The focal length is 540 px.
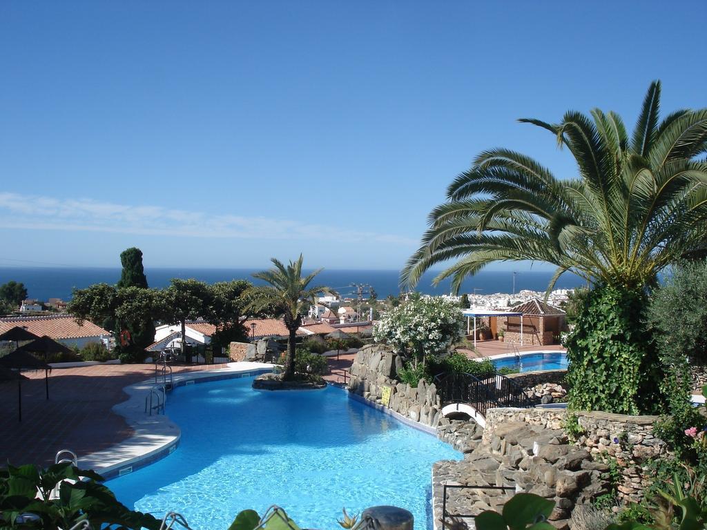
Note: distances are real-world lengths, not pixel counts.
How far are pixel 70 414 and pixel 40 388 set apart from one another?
4546mm

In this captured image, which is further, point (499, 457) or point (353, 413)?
point (353, 413)

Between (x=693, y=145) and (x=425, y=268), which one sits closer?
(x=693, y=145)

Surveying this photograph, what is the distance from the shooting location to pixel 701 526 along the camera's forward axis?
1811 mm

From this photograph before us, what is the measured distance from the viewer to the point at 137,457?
39.4 feet

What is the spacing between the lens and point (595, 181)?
956cm

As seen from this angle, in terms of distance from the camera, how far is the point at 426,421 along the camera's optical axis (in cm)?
1583

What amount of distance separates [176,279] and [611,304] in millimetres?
22640

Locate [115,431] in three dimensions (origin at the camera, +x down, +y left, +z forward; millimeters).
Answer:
(4337, 6187, 13969)

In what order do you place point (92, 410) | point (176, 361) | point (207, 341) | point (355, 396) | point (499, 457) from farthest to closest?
point (207, 341), point (176, 361), point (355, 396), point (92, 410), point (499, 457)

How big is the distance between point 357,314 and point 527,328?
3105 cm

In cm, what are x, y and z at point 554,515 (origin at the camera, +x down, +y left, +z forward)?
(376, -301, 807)

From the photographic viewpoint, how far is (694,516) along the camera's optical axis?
1806 mm

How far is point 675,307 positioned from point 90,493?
8.66 meters

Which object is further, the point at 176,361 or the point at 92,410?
the point at 176,361

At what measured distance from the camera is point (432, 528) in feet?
30.8

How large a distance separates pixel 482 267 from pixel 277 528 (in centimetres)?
1051

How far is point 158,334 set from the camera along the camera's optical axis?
38.6 meters

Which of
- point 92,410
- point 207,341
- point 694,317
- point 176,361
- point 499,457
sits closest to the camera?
point 694,317

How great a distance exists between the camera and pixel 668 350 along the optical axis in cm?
859

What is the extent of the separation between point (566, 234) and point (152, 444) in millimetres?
10652

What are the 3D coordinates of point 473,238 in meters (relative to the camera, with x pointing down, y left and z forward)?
(-0.55, -2.49, 11.09)

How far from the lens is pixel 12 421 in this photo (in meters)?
14.3
